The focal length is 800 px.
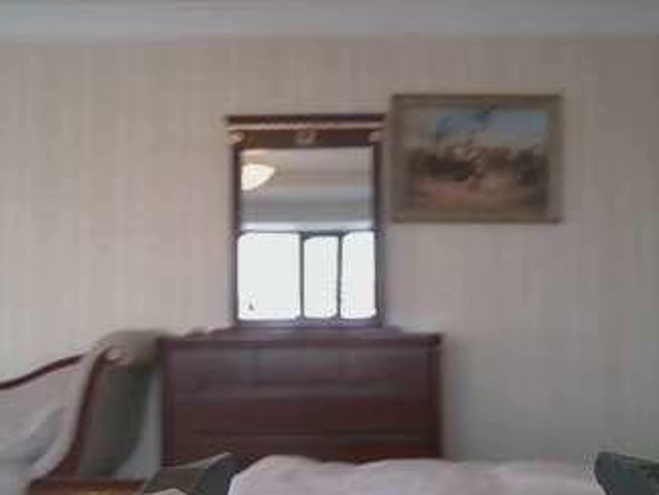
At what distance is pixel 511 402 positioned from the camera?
11.955 feet

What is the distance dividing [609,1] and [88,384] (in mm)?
2889

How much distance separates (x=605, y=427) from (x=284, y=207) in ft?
5.910

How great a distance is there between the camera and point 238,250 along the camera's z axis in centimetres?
371.5

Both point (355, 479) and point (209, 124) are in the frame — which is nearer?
point (355, 479)

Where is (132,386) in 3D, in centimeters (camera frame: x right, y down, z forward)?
(-81.6, 58.1, 335.7)

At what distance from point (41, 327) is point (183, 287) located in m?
0.684

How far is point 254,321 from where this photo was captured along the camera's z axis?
369.7 cm

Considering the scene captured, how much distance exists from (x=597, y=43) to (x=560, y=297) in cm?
121.9

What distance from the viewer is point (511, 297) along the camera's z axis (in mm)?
3689

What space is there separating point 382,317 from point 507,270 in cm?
62.8

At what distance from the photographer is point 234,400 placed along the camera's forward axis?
3228 mm

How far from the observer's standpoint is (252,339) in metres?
3.251

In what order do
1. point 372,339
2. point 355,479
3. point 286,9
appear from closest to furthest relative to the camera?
point 355,479, point 372,339, point 286,9

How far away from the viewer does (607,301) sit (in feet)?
12.024

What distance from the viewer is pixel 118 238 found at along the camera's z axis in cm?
379.1

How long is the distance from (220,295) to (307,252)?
1.481ft

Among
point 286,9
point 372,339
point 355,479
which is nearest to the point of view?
point 355,479

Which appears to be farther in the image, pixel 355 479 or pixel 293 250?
pixel 293 250

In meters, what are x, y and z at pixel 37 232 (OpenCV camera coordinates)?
(-1.356, -0.068, 3.809)

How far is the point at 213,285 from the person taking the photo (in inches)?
147.68

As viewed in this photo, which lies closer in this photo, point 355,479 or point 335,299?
point 355,479

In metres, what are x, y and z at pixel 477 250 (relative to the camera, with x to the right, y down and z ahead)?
(0.694, 0.015, 3.716)
